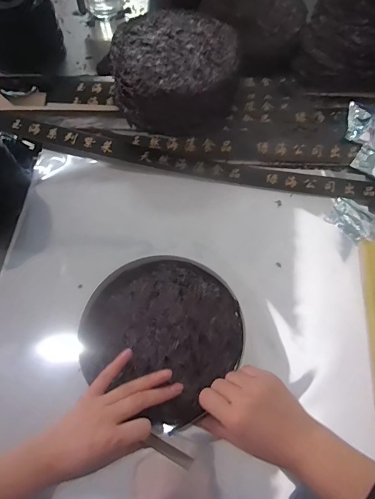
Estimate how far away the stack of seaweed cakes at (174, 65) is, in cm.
61.4
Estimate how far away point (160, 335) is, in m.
0.451
